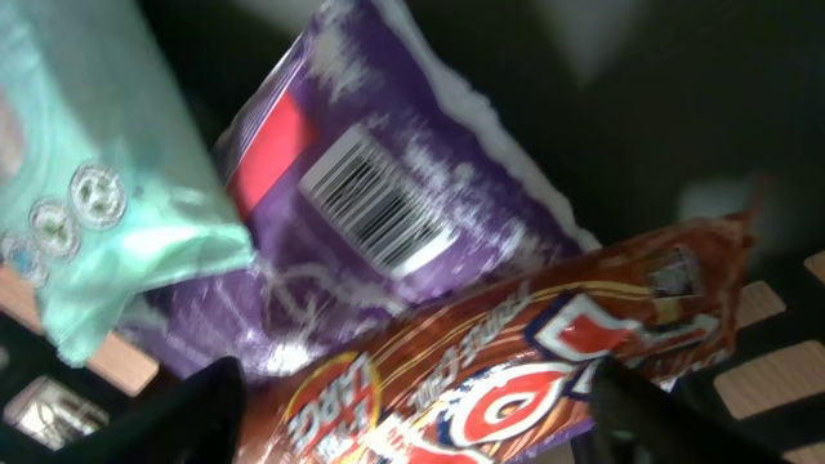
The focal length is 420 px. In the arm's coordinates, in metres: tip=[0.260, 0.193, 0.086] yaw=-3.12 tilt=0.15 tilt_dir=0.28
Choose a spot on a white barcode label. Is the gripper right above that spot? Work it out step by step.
White barcode label: at (374, 205)
Spot straight below the gripper: (414, 365)
Gap right in the image ≈ -0.012 m
Gap up in the image ≈ 0.033 m
Image right, in the arm's axes = (cos(yaw), sin(yaw)) = (cos(-3.12), sin(-3.12)) = (-1.000, -0.022)
Image up, in the arm's axes = (-sin(yaw), cos(yaw)) = (0.022, -1.000)
Move = gap right · image right + gap up · image up = -0.012 · (-1.000, -0.022) + 0.033 · (0.022, -1.000) = (0.013, -0.033) m
New position = tip + move = (0.260, 0.193) + (0.013, -0.033) = (0.273, 0.160) m
Length of the move = √(0.013² + (-0.033)²) = 0.035 m
Lined up (within 0.02 m)? 0.035 ≥ 0.02, so no
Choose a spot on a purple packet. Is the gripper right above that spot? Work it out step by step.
Purple packet: at (426, 168)
Spot straight below the gripper: (414, 365)
Gap right in the image ≈ -0.001 m
Gap up in the image ≈ 0.042 m
Image right, in the arm's axes = (cos(yaw), sin(yaw)) = (cos(-3.12), sin(-3.12)) = (-1.000, -0.022)
Image up, in the arm's axes = (-sin(yaw), cos(yaw)) = (0.022, -1.000)
Move = gap right · image right + gap up · image up = -0.001 · (-1.000, -0.022) + 0.042 · (0.022, -1.000) = (0.002, -0.042) m
New position = tip + move = (0.260, 0.193) + (0.002, -0.042) = (0.262, 0.151) m
Length of the move = √(0.002² + (-0.042)²) = 0.042 m
Lined up (within 0.02 m)? 0.042 ≥ 0.02, so no
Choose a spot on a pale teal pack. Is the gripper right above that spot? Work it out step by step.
Pale teal pack: at (89, 168)
Spot straight below the gripper: (414, 365)
Gap right in the image ≈ -0.079 m
Gap up in the image ≈ 0.042 m
Image right, in the arm's axes = (cos(yaw), sin(yaw)) = (cos(-3.12), sin(-3.12)) = (-1.000, -0.022)
Image up, in the arm's axes = (-sin(yaw), cos(yaw)) = (0.022, -1.000)
Move = gap right · image right + gap up · image up = -0.079 · (-1.000, -0.022) + 0.042 · (0.022, -1.000) = (0.080, -0.040) m
New position = tip + move = (0.260, 0.193) + (0.080, -0.040) = (0.340, 0.153) m
Length of the move = √(0.080² + (-0.040)²) = 0.089 m
Lined up (within 0.02 m)? 0.089 ≥ 0.02, so no
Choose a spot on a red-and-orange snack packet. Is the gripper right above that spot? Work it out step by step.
Red-and-orange snack packet: at (517, 367)
Spot straight below the gripper: (414, 365)
Gap right in the image ≈ 0.024 m
Gap up in the image ≈ 0.000 m
Image right, in the arm's axes = (cos(yaw), sin(yaw)) = (cos(-3.12), sin(-3.12)) = (-1.000, -0.022)
Image up, in the arm's axes = (-sin(yaw), cos(yaw)) = (0.022, -1.000)
Move = gap right · image right + gap up · image up = 0.024 · (-1.000, -0.022) + 0.000 · (0.022, -1.000) = (-0.024, -0.001) m
New position = tip + move = (0.260, 0.193) + (-0.024, -0.001) = (0.236, 0.192) m
Length of the move = √((-0.024)² + (-0.001)²) = 0.024 m
Lined up (within 0.02 m)? 0.024 ≥ 0.02, so no
